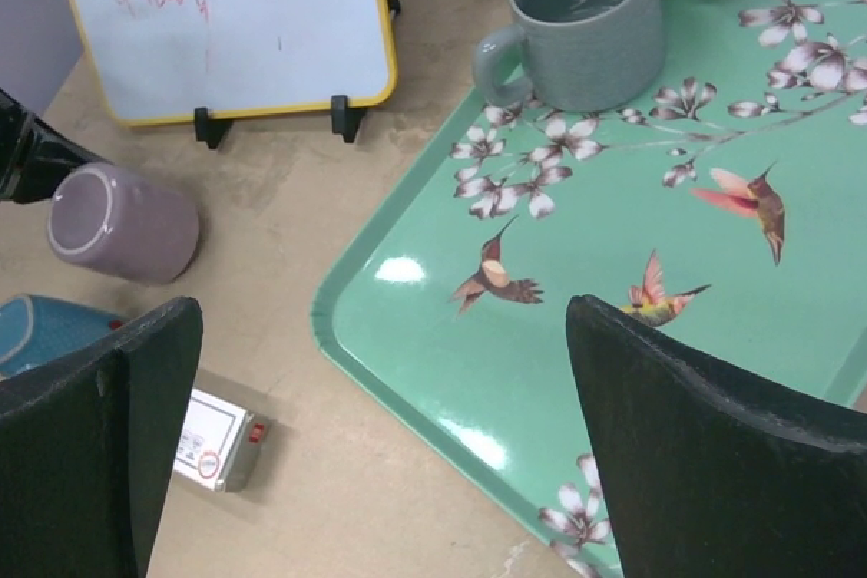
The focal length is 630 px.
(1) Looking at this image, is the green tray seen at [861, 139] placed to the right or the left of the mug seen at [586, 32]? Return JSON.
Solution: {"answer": "right"}
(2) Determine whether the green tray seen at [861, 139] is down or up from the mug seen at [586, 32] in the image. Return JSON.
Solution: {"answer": "down"}
